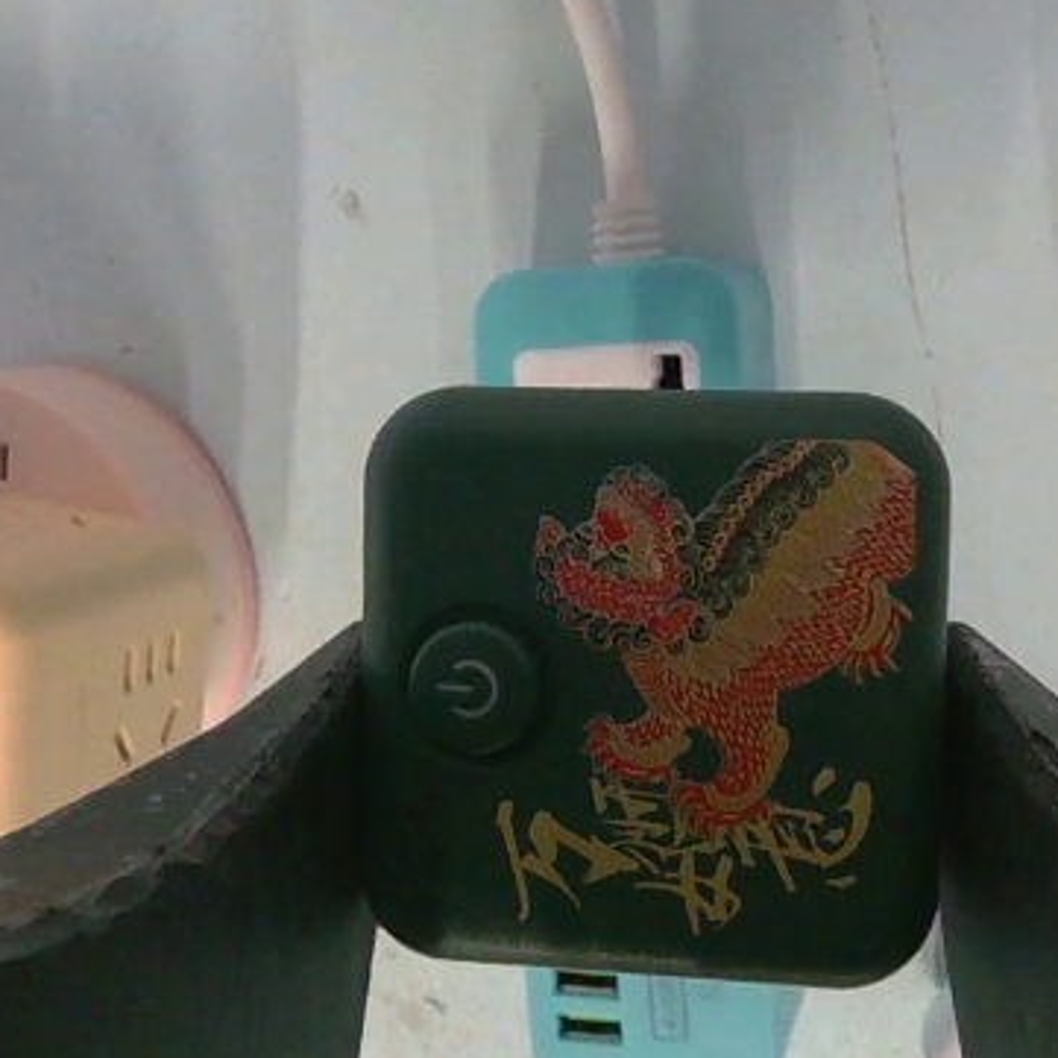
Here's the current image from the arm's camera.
1. depth of the pink adapter at <45, 432>
[m]
It's about 0.253 metres away.
2. depth of the dark green cube
[m]
It's about 0.116 metres away.
3. depth of the teal power strip at <657, 326>
[m]
It's about 0.218 metres away.
4. I need the actual distance from the dark green cube at <657, 555> to the teal power strip at <657, 326>, not the on-screen one. [m]
0.108 metres or so.
